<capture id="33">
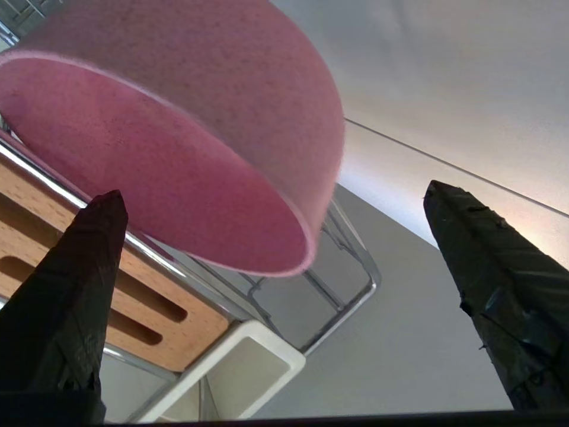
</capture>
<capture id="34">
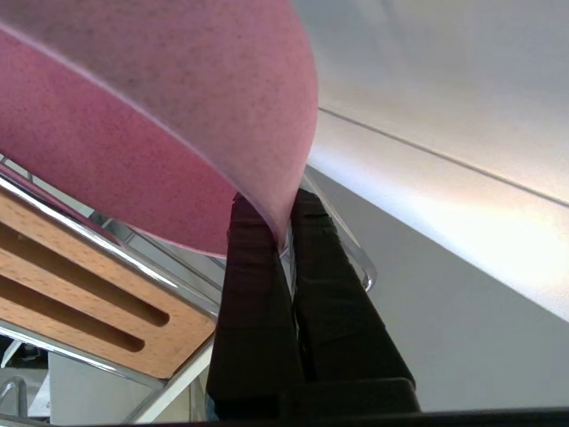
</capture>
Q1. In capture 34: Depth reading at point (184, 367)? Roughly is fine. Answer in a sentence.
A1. Relative to the camera, point (184, 367) sits at a depth of 0.22 m.

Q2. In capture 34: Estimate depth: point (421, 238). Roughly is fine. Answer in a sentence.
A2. From the lens, point (421, 238) is about 0.68 m away.

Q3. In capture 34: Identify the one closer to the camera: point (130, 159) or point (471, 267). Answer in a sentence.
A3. In the comparison between point (130, 159) and point (471, 267), the closer to the camera is point (130, 159).

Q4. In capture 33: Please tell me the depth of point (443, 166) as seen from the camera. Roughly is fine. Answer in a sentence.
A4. The camera sees point (443, 166) at a depth of 0.35 m.

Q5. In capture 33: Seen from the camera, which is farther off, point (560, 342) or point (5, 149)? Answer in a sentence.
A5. In terms of distance to the camera, between point (560, 342) and point (5, 149) the larger belongs to point (5, 149).

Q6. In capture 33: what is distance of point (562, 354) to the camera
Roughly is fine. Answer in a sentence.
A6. The estimated depth of point (562, 354) from the camera is 0.07 m.

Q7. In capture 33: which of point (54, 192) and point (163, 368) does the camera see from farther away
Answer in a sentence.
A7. Comparing how far point (54, 192) and point (163, 368) are from the camera, the farther is point (163, 368).

